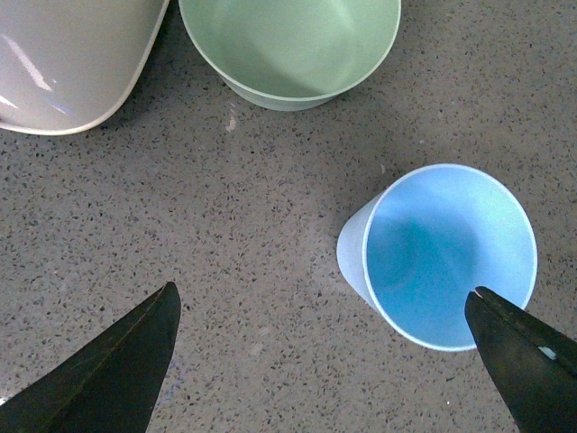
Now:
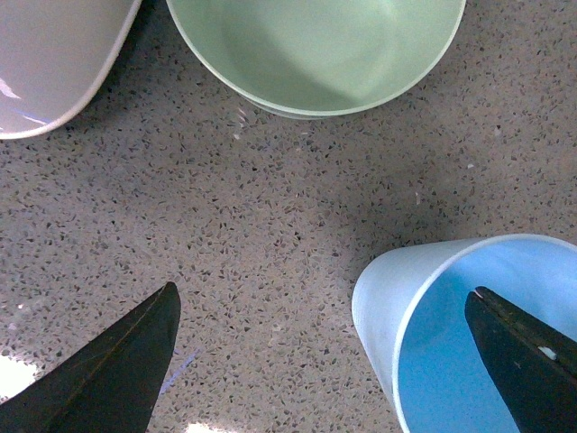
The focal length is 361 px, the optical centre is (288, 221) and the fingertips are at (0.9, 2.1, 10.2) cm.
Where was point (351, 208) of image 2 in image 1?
[330, 179]
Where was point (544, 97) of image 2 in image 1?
[474, 87]
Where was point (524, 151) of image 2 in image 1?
[462, 128]
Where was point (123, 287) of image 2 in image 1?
[152, 251]
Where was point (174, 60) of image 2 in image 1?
[184, 71]
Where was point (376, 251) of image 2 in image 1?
[353, 211]
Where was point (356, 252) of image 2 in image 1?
[337, 213]
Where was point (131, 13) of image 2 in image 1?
[154, 31]
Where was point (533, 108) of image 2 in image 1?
[466, 95]
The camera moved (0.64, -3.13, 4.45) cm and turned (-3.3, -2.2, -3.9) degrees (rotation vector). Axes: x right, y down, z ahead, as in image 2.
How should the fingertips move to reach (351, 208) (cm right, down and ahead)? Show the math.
Match in image 1: (330, 179)
Lens distortion: small
Corrected for the turn = (330, 179) rotated by (3.3, 2.2, 3.9) degrees = (348, 161)
Shift in y = 161 - 208 = -47 px
Pixels from centre = 161 - 221 = -60 px
Depth = (focal length · move down - pixels from centre · move ahead) / shift = (361 · (-3.13) - (-60) · 4.45) / (-47) = (-1129.93 - (-267)) / (-47) = -862.93 / (-47) = 18.4 cm
Right of the camera = (x - centre x) · depth / focal length = (351 - 288) · 18.4 / 361 = 3.2 cm
Down from the camera = (y - centre y) · depth / focal length = (208 - 221) · 18.4 / 361 = -0.7 cm
From the fingertips = (right, down, depth) - fingertips = (3.2, -0.7, 18.4) - (0.9, 2.1, 10.2) = (2.3, -2.8, 8.2) cm
Between the fingers? no
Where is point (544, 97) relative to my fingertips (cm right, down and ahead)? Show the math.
Match in image 1: (474, 87)
Lens distortion: small
Corrected for the turn = (474, 87) rotated by (3.3, 2.2, 3.9) degrees = (506, 74)
Shift in x = 506 - 544 = -38 px
Pixels from centre = 506 - 288 = 218 px
Depth = (focal length · move right - pixels from centre · move ahead) / shift = (361 · 0.64 - 218 · 4.45) / (-38) = (231.04 - 970.1) / (-38) = -739.06 / (-38) = 19.4 cm
Right of the camera ≈ 14.0 cm
Down from the camera ≈ -6.7 cm
From the fingertips = (right, down, depth) - fingertips = (14.0, -6.7, 19.4) - (0.9, 2.1, 10.2) = (13.1, -8.8, 9.2) cm
Between the fingers? no
